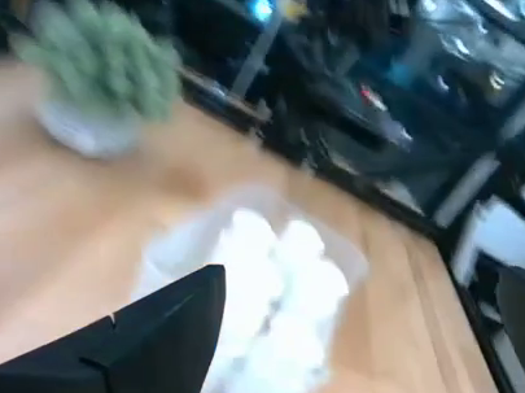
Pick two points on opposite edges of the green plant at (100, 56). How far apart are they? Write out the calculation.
Physical size ≈ 10.6 cm
Edge pixels: (80, 108), (120, 9)
Size in the image = sqrt((120 - 80)^2 + (108 - 9)^2) = 107 px
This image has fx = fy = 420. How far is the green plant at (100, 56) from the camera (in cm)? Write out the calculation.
Distance = focal length * physical size / size in the image = 420 * 10.6 / 107 = 41.6 cm
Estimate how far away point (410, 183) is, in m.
0.79
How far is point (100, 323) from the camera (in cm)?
7.3
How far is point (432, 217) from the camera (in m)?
0.83
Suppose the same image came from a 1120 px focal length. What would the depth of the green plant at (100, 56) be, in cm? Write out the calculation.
Distance = focal length * physical size / size in the image = 1120 * 10.6 / 107 = 111.0 cm
